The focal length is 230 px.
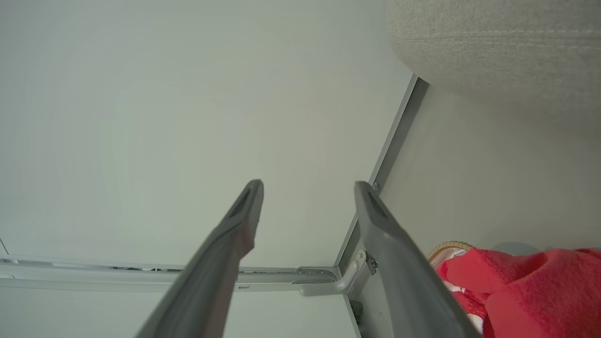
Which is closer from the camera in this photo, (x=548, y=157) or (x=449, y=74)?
(x=449, y=74)

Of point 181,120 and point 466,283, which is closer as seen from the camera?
point 466,283

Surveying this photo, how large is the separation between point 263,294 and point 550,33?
86.5cm

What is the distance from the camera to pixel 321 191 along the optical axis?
2.514 feet

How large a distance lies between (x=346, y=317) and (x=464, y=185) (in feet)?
1.858

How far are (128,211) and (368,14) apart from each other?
857 mm

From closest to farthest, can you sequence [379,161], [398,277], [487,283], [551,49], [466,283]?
[398,277] → [551,49] → [487,283] → [466,283] → [379,161]

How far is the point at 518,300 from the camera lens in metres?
0.251

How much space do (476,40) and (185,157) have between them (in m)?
0.653

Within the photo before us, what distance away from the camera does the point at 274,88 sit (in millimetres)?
590

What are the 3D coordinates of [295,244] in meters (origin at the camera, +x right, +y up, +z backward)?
(-0.019, -0.285, -0.868)

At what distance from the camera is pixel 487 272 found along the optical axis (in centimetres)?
28.5

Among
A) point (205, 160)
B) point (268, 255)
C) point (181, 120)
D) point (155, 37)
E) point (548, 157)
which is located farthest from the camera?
point (268, 255)

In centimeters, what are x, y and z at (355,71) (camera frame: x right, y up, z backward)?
(14.5, 25.5, -59.7)

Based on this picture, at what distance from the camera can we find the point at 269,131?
64.2cm

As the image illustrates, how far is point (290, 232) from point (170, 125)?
1.712 ft

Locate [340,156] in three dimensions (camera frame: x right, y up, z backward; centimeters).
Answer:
(12.4, 3.9, -71.4)

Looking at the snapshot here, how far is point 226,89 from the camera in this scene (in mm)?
572

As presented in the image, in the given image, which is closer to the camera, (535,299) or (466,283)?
(535,299)

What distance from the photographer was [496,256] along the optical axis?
290 mm

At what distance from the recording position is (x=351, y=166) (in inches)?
29.08

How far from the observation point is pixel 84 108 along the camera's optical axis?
529 mm

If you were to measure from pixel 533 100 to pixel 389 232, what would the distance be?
8.11 inches
